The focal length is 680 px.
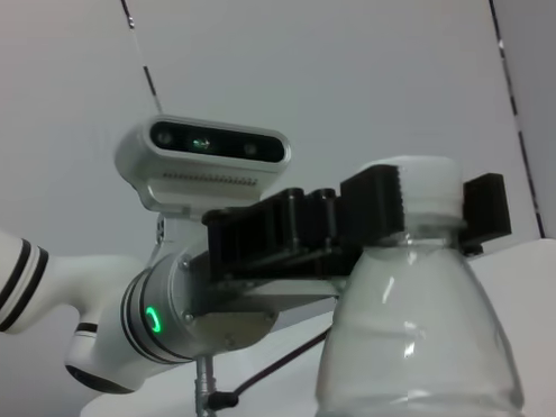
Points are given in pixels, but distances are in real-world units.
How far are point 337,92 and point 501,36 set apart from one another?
0.659 feet

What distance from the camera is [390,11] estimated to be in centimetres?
78.1

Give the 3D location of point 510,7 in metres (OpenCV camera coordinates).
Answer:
(0.256, -0.221, 0.760)

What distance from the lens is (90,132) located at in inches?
29.93

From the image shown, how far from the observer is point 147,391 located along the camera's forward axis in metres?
0.758

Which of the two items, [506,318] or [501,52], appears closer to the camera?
[506,318]

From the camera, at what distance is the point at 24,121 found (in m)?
0.748

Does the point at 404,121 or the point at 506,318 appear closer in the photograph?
the point at 506,318

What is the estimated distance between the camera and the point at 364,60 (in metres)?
0.788

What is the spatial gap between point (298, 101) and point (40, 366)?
429 millimetres

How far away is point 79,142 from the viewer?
0.760 m

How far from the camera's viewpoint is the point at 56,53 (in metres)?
0.741

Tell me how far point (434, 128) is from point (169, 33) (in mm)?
327

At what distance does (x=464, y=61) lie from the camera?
0.804 m

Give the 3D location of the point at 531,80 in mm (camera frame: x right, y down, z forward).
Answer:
(283, -143, 768)

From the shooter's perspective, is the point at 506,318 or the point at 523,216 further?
the point at 523,216

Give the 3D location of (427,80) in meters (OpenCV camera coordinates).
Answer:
(0.175, -0.150, 0.802)

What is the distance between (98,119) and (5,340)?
0.275 m

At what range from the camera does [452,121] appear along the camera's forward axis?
81.6 cm

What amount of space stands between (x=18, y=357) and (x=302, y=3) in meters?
0.518

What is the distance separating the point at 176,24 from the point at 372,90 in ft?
0.769
